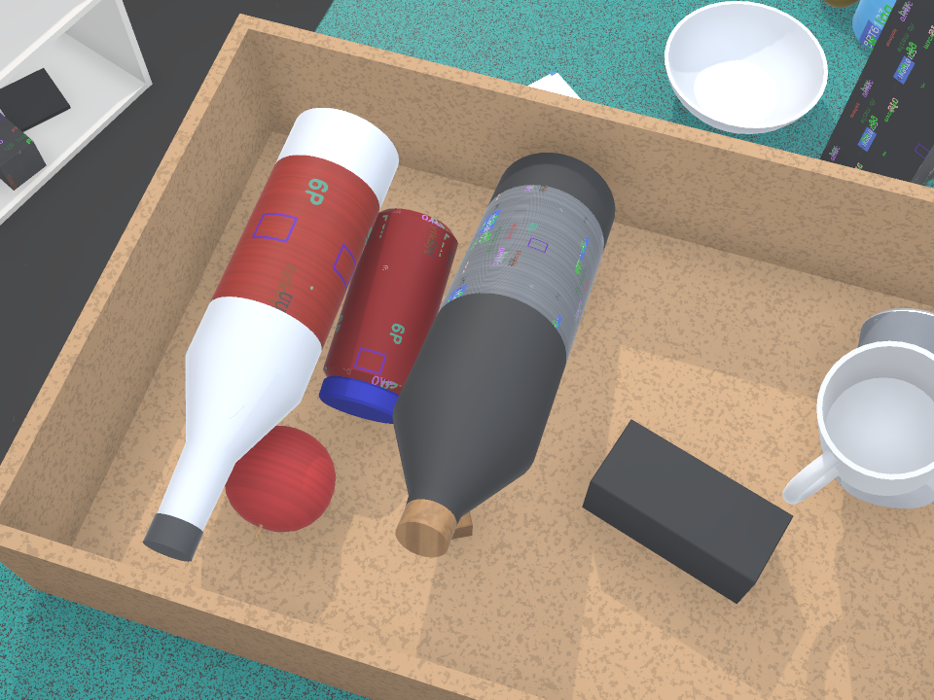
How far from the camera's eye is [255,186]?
87.9 centimetres

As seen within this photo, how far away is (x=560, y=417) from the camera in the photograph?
0.80m

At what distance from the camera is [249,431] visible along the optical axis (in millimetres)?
677

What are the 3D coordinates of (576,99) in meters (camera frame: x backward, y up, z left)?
(-0.773, 0.171, -0.075)

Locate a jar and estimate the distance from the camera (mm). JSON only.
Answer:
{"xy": [387, 313], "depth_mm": 748}

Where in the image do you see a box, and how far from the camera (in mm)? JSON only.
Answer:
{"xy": [686, 511], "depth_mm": 710}

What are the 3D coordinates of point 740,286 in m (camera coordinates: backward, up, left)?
(-0.843, 0.047, -0.204)

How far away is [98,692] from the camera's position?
712 mm

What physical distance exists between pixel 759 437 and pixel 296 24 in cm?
163.3

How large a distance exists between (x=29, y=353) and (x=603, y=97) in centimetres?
126.2

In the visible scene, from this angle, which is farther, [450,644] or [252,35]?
[252,35]

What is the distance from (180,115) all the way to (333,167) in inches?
57.03

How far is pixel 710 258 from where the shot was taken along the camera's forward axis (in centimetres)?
85.4

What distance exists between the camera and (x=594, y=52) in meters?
0.95

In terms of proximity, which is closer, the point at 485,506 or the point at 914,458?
the point at 914,458

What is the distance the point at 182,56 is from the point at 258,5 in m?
0.18

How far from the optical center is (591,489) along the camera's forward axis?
729 mm

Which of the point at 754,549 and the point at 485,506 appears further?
the point at 485,506

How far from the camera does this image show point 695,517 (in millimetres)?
708
